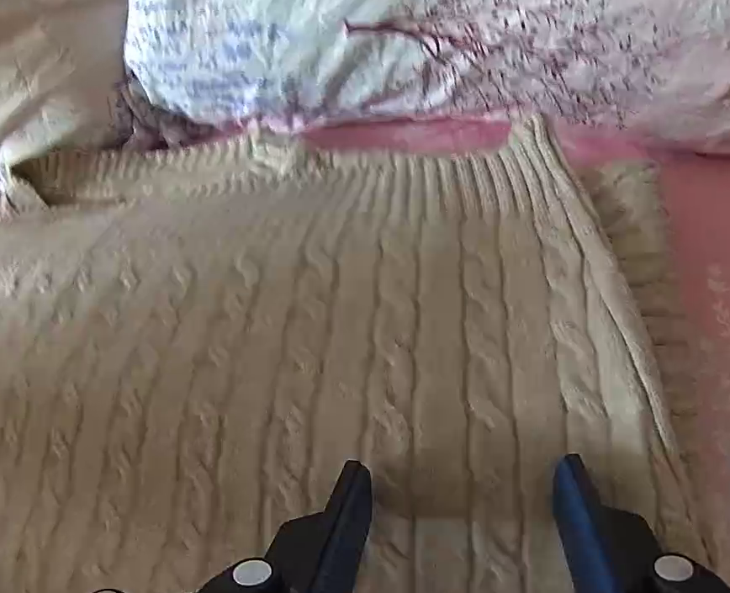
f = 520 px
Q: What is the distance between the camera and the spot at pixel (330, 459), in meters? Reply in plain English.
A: Around 0.133 m.
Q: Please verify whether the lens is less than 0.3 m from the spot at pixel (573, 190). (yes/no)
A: yes
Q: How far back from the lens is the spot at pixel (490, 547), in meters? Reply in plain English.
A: Its depth is about 0.113 m.
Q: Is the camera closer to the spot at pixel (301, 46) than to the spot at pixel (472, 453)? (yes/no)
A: no
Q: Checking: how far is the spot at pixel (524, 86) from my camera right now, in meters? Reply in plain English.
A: The camera is 0.214 m from the spot at pixel (524, 86).
